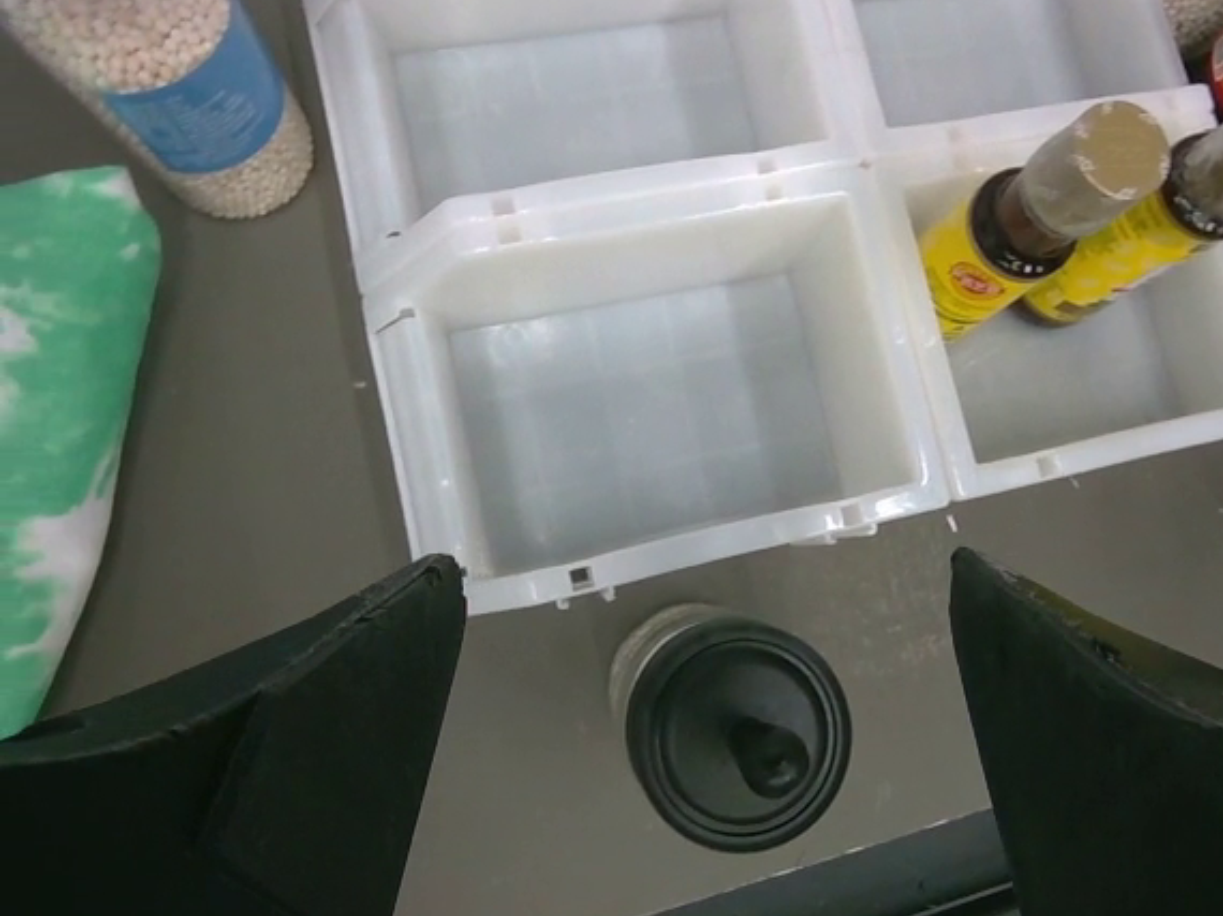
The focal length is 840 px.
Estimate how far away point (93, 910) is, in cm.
6.3
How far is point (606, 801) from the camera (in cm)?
32.4
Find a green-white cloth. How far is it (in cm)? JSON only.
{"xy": [78, 239], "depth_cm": 27.0}
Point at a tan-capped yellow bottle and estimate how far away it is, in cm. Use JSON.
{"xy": [1022, 222], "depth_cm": 24.6}
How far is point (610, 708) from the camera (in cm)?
32.8
